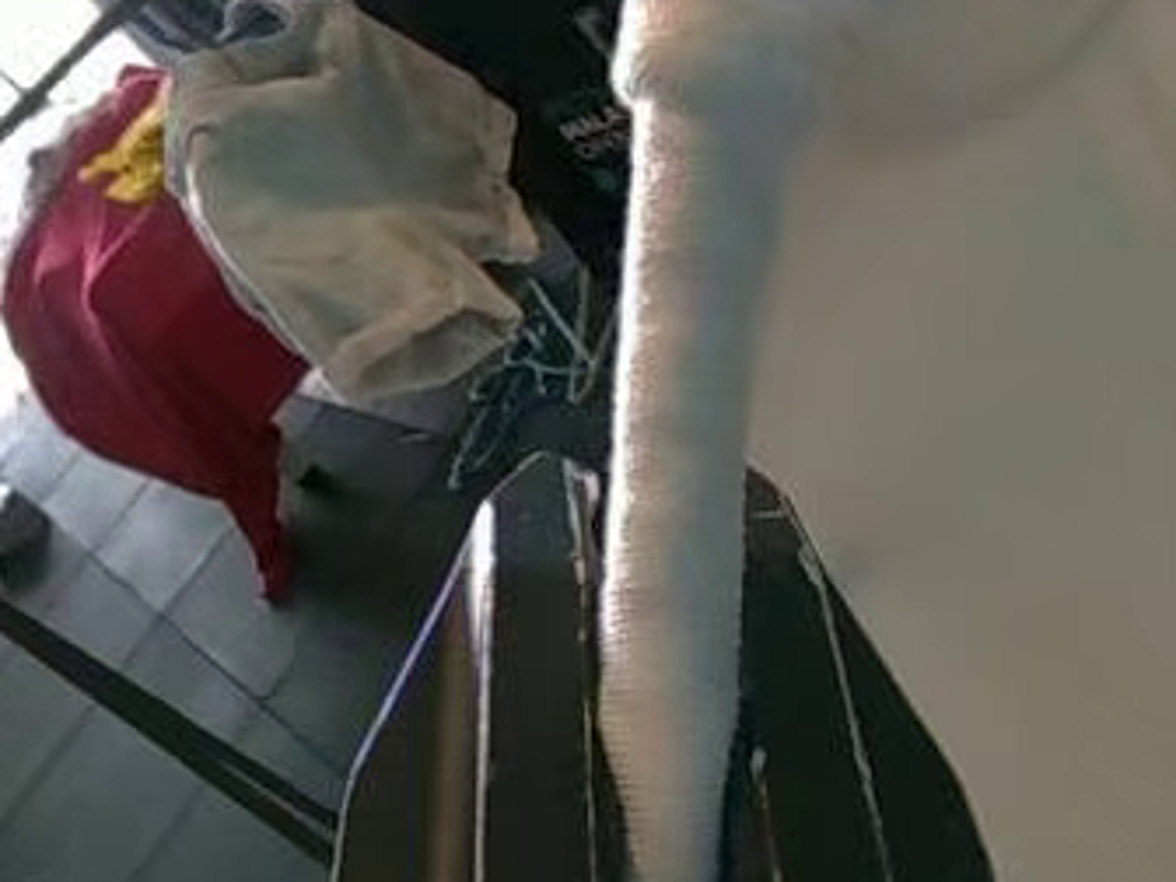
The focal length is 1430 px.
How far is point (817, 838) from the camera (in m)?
0.068
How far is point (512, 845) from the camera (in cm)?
6.6
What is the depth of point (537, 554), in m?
0.082
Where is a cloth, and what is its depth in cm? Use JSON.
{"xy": [344, 162], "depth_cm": 104.8}
